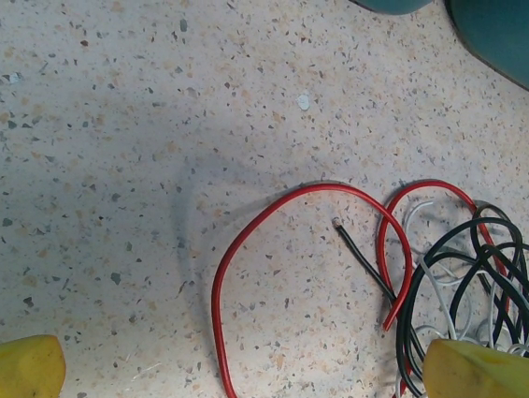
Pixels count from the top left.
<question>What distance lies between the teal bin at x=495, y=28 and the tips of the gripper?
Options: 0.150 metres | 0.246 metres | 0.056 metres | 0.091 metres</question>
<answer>0.246 metres</answer>
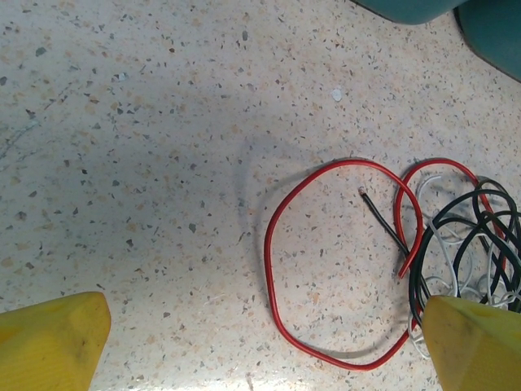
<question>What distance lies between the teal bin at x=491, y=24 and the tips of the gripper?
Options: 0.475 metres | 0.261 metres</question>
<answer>0.261 metres</answer>
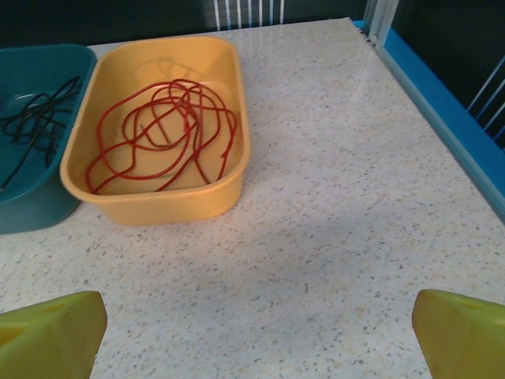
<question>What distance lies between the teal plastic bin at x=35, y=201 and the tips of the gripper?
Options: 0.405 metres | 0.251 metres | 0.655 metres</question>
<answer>0.251 metres</answer>
